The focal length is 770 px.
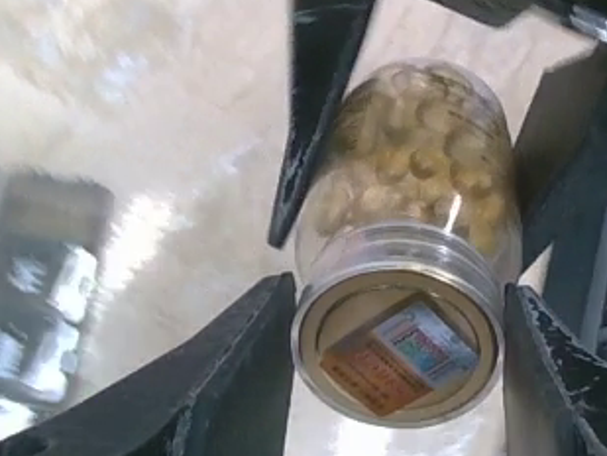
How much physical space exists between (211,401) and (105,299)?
0.24 meters

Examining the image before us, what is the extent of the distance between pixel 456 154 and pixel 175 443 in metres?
0.11

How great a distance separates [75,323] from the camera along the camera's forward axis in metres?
0.30

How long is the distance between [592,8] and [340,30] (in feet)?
0.19

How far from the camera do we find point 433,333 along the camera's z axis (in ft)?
0.46

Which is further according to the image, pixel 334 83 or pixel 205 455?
pixel 334 83

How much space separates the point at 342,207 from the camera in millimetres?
163

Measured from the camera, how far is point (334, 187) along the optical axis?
170 millimetres

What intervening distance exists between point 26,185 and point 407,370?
0.21 metres

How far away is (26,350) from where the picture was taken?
28.9 cm

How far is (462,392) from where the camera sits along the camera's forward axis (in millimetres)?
145

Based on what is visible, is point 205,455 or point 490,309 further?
point 490,309

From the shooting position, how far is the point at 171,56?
37.9 cm

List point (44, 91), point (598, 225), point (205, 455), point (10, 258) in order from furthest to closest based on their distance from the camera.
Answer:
point (598, 225), point (44, 91), point (10, 258), point (205, 455)

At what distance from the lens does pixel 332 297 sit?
138 mm

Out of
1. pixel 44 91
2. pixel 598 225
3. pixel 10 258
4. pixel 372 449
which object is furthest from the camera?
pixel 598 225

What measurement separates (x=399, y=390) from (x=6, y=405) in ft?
0.59

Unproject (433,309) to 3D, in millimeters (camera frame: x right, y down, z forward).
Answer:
(23, 15, 136)

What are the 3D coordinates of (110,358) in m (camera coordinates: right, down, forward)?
(-0.072, 0.050, 0.317)

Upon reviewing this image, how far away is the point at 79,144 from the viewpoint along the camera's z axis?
1.148 ft

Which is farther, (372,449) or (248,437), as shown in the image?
(372,449)

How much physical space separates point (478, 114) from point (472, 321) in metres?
0.07

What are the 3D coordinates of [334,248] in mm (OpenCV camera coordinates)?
(6, 4, 145)
